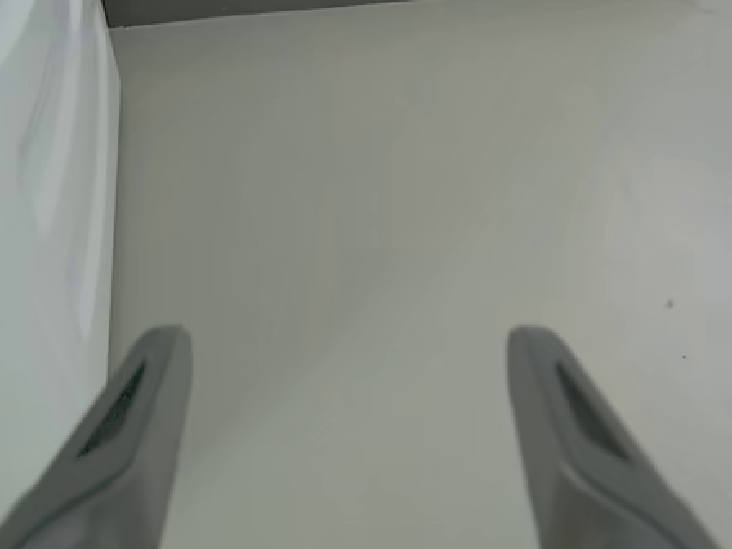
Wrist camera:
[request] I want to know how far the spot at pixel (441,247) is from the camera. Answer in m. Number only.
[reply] 0.679
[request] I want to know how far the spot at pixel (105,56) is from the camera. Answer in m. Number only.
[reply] 0.762
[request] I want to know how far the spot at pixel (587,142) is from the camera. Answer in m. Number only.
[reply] 0.771
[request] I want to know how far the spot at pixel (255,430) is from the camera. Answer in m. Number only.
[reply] 0.562
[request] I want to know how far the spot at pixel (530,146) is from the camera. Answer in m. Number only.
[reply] 0.766
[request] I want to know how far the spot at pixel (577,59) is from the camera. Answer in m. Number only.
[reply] 0.854
